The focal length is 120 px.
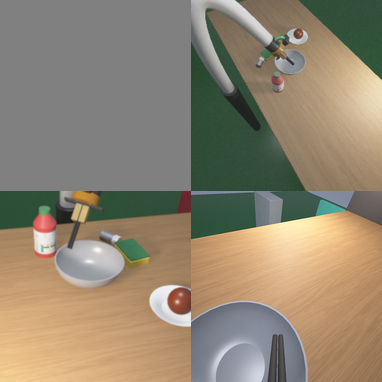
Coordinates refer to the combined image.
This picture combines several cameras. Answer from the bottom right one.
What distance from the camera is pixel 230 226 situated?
87.88 inches

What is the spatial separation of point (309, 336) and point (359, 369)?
96 mm

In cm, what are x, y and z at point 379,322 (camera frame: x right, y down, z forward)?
(21.1, 8.1, 27.7)

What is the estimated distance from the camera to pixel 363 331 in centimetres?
25.6

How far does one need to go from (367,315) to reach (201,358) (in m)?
0.340

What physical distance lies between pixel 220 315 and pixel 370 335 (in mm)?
295

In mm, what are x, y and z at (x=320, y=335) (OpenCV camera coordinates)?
(68, 97, 237)

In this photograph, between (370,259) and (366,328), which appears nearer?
(366,328)

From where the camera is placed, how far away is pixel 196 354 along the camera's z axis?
169 mm

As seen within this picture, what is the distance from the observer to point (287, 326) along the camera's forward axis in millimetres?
189

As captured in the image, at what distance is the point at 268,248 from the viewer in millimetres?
401

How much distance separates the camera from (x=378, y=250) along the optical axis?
0.494 metres

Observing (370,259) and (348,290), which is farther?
(370,259)

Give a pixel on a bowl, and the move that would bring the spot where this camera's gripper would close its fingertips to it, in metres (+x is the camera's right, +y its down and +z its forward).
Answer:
[231,346], offset (-0.084, 0.042, 0.063)

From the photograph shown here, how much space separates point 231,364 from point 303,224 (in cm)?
59.7

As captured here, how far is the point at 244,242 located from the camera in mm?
402

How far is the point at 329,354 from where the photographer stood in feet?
0.709
